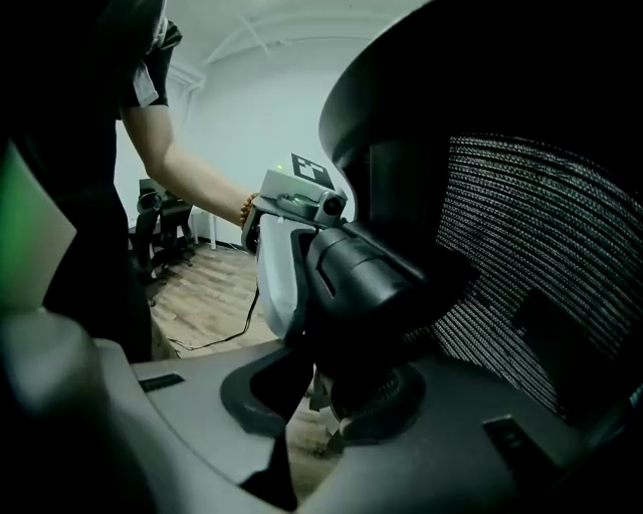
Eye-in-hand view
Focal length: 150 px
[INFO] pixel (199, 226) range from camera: 2.39 meters
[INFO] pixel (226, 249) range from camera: 2.45 meters
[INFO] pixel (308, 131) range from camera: 1.64 meters
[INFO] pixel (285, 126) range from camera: 1.64 meters
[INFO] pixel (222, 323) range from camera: 1.18 meters
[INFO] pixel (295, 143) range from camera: 1.72 meters
